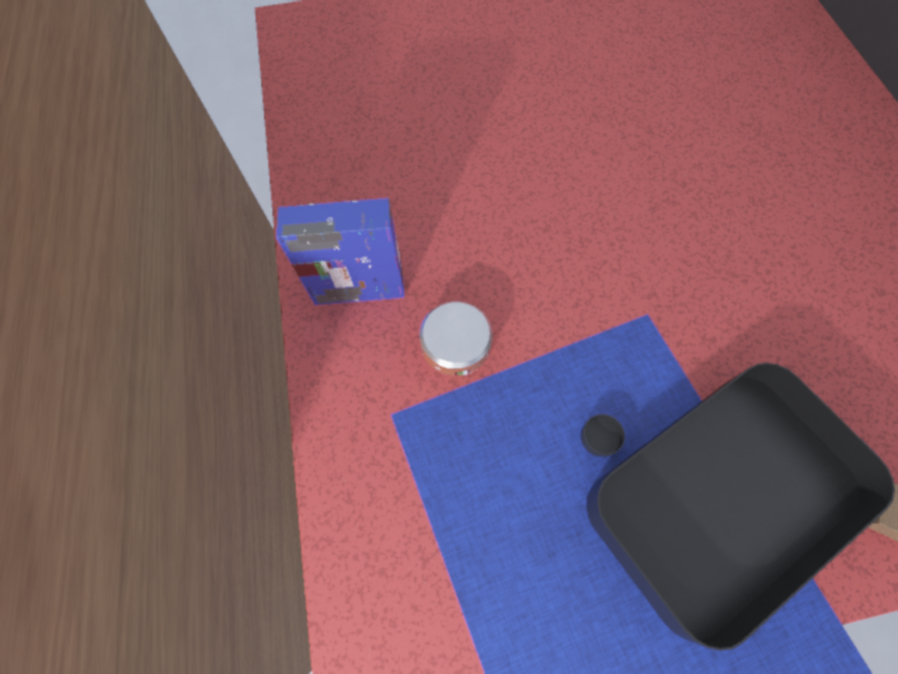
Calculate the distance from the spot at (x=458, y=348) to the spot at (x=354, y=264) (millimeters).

Around 150 mm

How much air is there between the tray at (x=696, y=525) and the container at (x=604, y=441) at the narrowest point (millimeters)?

Around 11 mm

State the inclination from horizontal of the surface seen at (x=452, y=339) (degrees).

Around 0 degrees

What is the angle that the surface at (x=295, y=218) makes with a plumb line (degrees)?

Around 90 degrees

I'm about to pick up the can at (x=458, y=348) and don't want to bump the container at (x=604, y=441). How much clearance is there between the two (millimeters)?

Around 133 mm

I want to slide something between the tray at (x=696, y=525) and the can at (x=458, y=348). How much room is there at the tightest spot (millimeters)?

Around 180 mm

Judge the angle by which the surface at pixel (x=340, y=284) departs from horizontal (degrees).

Around 90 degrees

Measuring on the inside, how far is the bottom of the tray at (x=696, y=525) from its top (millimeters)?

Around 45 mm

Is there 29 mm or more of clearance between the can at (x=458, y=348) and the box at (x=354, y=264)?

Yes

